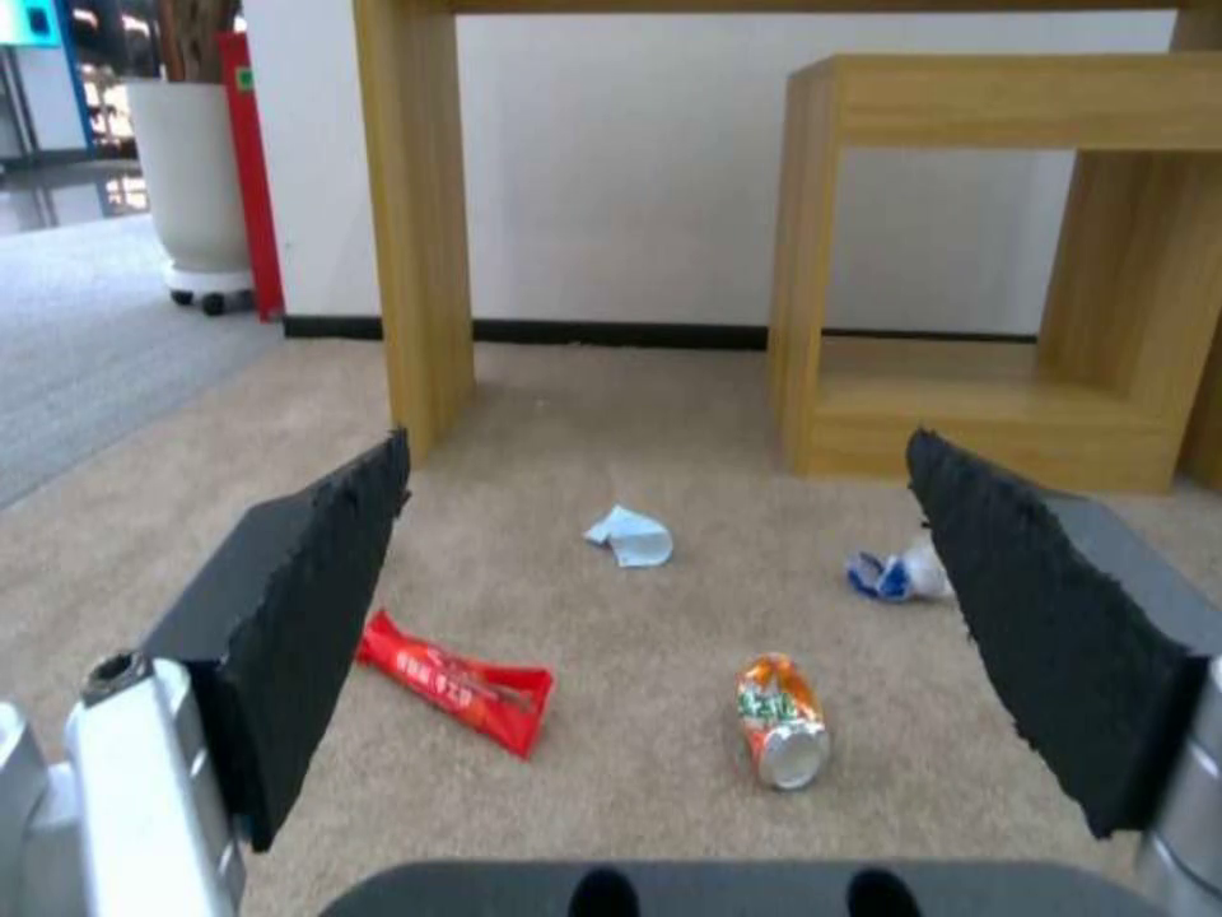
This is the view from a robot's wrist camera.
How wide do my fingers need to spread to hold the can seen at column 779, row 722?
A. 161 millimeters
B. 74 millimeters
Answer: B
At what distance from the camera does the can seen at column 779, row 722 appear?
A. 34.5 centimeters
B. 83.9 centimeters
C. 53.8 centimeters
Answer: C
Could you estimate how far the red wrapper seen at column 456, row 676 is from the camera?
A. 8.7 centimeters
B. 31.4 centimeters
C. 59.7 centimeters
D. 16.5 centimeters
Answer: C
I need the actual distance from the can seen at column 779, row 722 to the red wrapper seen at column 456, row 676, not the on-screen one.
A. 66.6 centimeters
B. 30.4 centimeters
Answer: B
